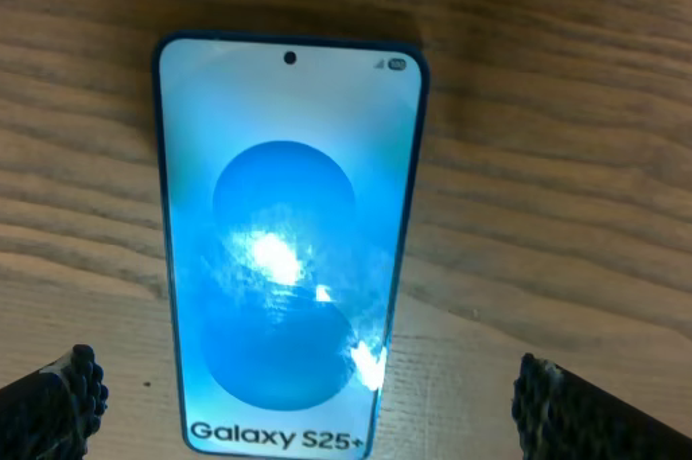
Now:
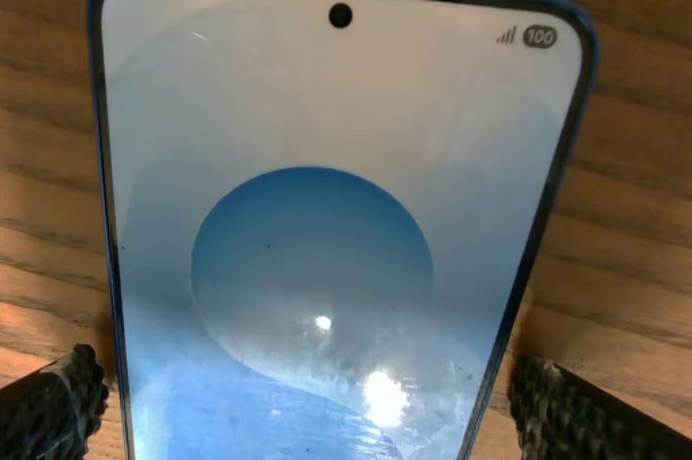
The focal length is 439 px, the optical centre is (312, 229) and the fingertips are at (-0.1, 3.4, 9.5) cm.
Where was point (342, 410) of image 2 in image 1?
[310, 295]
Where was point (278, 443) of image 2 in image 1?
[271, 321]
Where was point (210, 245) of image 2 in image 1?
[224, 189]
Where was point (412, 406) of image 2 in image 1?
[353, 290]
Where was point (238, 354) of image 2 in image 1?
[243, 261]
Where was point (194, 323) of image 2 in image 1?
[215, 241]
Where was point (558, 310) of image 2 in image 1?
[437, 225]
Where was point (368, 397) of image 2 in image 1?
[325, 285]
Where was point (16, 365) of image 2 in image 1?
[98, 285]
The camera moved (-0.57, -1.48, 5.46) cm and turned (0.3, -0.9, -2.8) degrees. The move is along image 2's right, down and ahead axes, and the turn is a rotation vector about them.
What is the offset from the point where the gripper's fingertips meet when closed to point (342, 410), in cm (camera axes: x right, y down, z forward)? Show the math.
Match in image 1: (310, 295)
Lens distortion: small
Without the rotation = (310, 295) rotated by (-0.3, 0.9, 2.8) degrees = (314, 297)
Disparity in y = 297 − 410 = -113 px
Pixels from centre = 297 − 229 = 68 px
Depth = (focal length × move down − pixels from centre × move ahead) / disparity = (439 × (-1.48) − 68 × 5.46) / (-113) = (-649.72 − 371.28) / (-113) = -1021 / (-113) = 9.0 cm
Right of the camera = (x − centre x) × depth / focal length = (342 − 312) × 9.0 / 439 = 0.6 cm
Down from the camera = (y − centre y) × depth / focal length = (410 − 229) × 9.0 / 439 = 3.7 cm
Offset = (right, down, depth) − fingertips = (0.6, 3.7, 9.0) − (-0.1, 3.4, 9.5) = (0.7, 0.3, -0.5) cm
Between the fingers? yes
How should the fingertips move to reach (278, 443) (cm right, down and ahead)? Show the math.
Match in image 1: (271, 321)
Lens distortion: small
Without the rotation = (271, 321) rotated by (-0.3, 0.9, 2.8) degrees = (273, 321)
Disparity in y = 321 − 443 = -122 px
Pixels from centre = 321 − 229 = 92 px
Depth = (focal length × move down − pixels from centre × move ahead) / disparity = (439 × (-1.48) − 92 × 5.46) / (-122) = (-649.72 − 502.32) / (-122) = -1152.04 / (-122) = 9.4 cm
Right of the camera = (x − centre x) × depth / focal length = (278 − 312) × 9.4 / 439 = -0.7 cm
Down from the camera = (y − centre y) × depth / focal length = (443 − 229) × 9.4 / 439 = 4.6 cm
Offset = (right, down, depth) − fingertips = (-0.7, 4.6, 9.4) − (-0.1, 3.4, 9.5) = (-0.6, 1.2, -0.1) cm
Between the fingers? maybe
